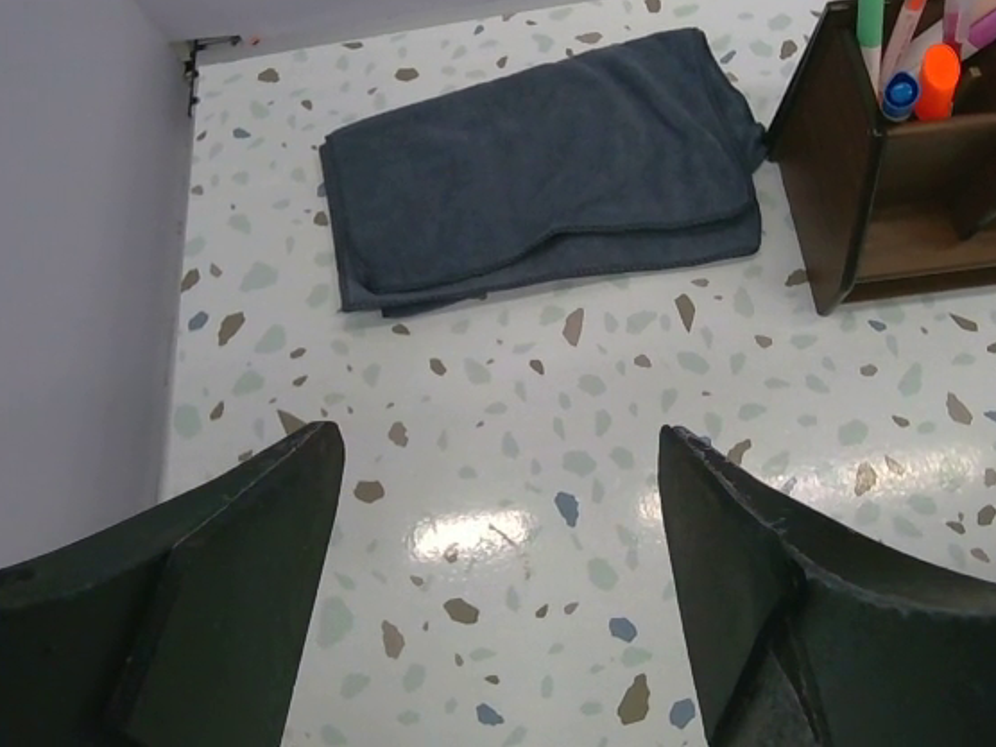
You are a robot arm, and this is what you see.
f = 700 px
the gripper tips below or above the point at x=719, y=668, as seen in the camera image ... above
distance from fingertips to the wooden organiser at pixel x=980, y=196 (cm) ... 36.4
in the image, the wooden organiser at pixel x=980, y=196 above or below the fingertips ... above
